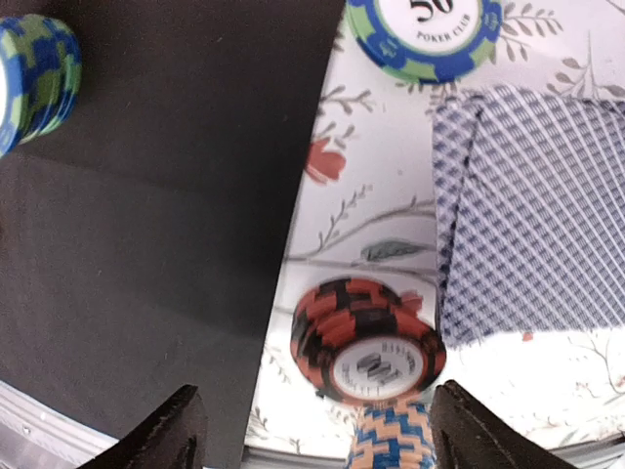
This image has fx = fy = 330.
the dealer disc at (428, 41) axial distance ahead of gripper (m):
0.02
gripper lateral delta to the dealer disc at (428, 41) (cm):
right: 3
